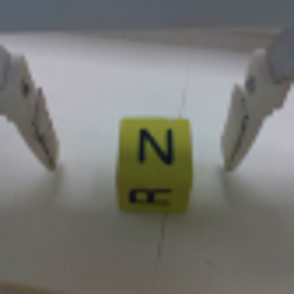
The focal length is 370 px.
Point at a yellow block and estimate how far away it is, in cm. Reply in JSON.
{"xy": [152, 166], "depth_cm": 16.0}
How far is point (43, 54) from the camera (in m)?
0.257
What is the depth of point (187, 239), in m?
0.180
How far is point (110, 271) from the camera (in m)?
0.171
